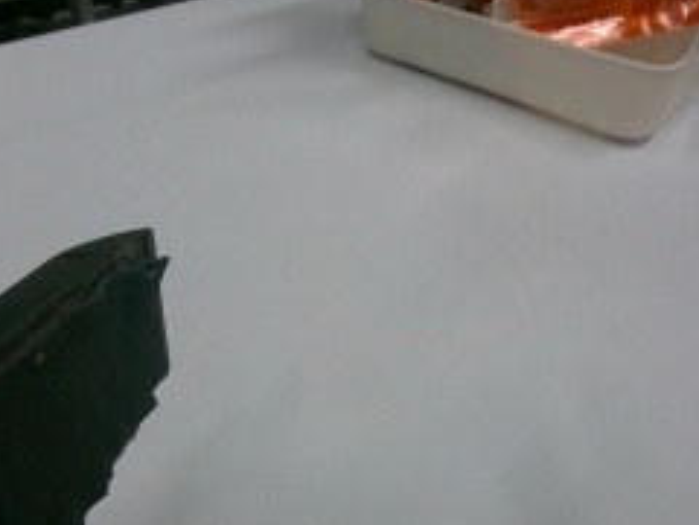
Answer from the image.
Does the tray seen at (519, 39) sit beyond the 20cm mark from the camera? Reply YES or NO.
YES.

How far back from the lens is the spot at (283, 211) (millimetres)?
291mm.

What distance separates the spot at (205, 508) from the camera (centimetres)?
17.9cm.

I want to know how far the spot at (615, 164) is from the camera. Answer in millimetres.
341mm.

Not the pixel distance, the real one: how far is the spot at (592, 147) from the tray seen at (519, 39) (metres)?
0.077m.

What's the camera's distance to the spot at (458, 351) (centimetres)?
22.8cm.

